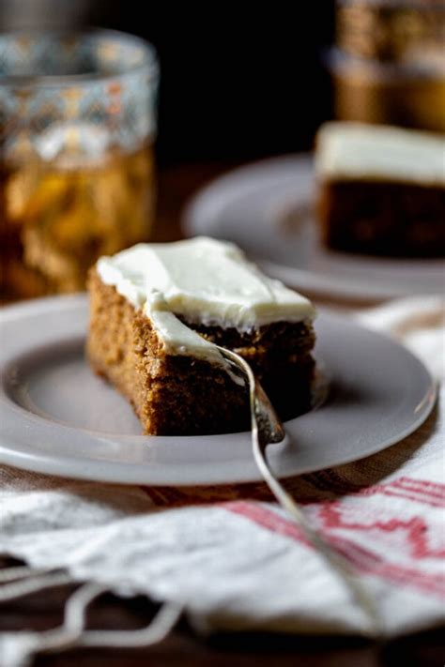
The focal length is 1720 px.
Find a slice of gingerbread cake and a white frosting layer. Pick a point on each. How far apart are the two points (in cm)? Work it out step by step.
Slice of gingerbread cake: at (185, 329), depth ≈ 60.9 cm
White frosting layer: at (200, 290), depth ≈ 63.5 cm
Offset in the image plane ≈ 1.5 cm
Depth offset = 63.5 - 60.9 = 2.6 cm
Straight-line distance = √(offset in the image plane² + depth offset²) = √(1.5² + 2.6²) = 3.0 cm
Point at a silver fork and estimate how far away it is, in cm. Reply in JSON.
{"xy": [261, 441], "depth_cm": 58.4}
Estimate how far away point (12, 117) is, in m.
0.791
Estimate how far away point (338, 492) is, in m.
0.587
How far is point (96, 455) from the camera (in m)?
0.577
